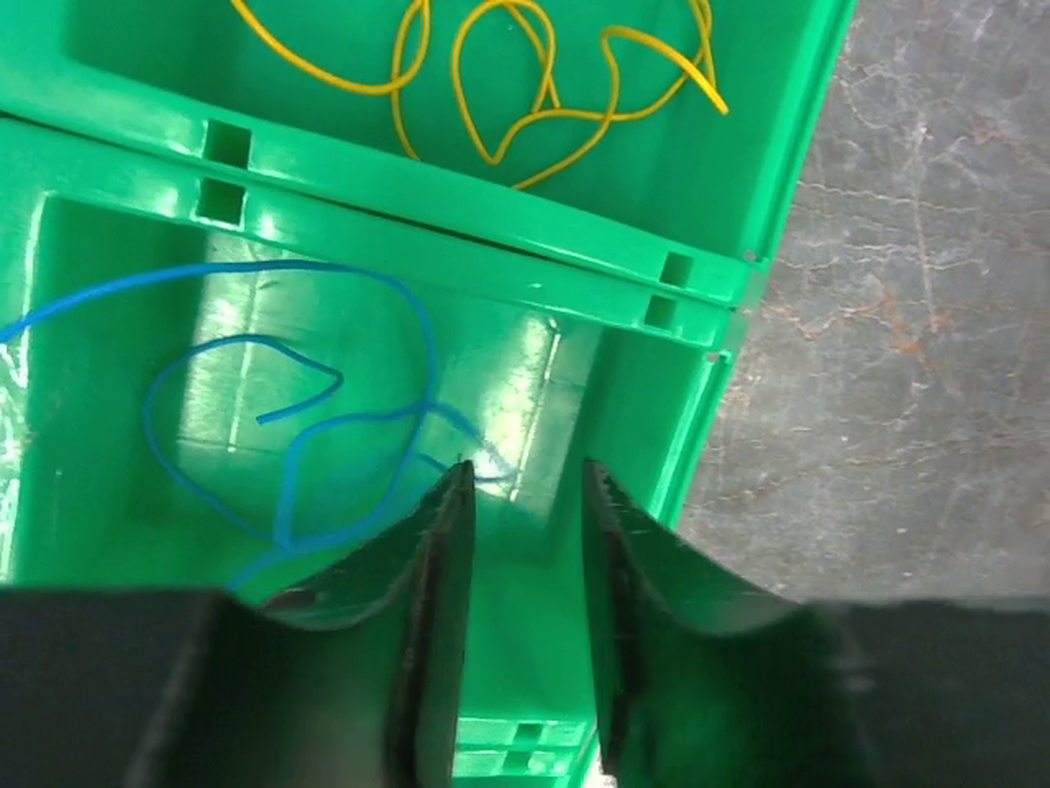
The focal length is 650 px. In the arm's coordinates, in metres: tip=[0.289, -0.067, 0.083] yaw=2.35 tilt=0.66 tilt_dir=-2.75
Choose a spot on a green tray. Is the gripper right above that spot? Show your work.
Green tray: pixel (563, 386)
Spot straight below the gripper: (469, 402)
Error right in the picture ≈ 0.033 m
Error up in the picture ≈ 0.003 m
Picture right, in the arm's axes = (cos(yaw), sin(yaw)) = (cos(2.35), sin(2.35)) = (-0.703, 0.711)
Picture up, in the arm's axes = (-sin(yaw), cos(yaw)) = (-0.711, -0.703)
Move = error right × picture right + error up × picture up = 0.033 × (-0.703, 0.711) + 0.003 × (-0.711, -0.703) = (-0.025, 0.021) m
New position = tip + move = (0.289, -0.067) + (-0.025, 0.021) = (0.264, -0.046) m
Length of the move = √((-0.025)² + 0.021²) = 0.033 m
Lined up (within 0.02 m)? 0.033 ≥ 0.02, so no
